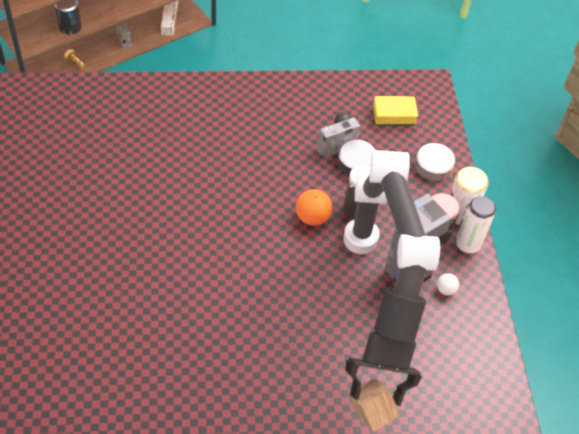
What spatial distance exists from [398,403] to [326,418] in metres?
0.209

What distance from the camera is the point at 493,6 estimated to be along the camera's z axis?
3499 mm

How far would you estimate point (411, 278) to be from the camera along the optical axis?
1431mm

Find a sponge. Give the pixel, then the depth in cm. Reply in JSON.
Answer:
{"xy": [394, 111], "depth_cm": 205.5}

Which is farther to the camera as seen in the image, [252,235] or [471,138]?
[471,138]

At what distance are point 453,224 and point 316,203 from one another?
28.3 centimetres

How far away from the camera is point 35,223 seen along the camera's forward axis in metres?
1.855

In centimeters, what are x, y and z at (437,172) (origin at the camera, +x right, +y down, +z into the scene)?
(32.2, -9.7, 196.1)

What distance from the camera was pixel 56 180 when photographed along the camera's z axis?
1.924 m

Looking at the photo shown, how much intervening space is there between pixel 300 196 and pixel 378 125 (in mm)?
319

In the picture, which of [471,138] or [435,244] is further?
[471,138]

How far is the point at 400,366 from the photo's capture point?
4.798 feet

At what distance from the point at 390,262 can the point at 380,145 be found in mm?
346

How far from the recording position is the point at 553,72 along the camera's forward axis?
3302mm

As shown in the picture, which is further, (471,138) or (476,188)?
(471,138)

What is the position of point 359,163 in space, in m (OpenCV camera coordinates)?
(0.152, -0.117, 1.959)

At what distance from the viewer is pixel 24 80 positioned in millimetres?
2089

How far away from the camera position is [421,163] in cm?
197.2
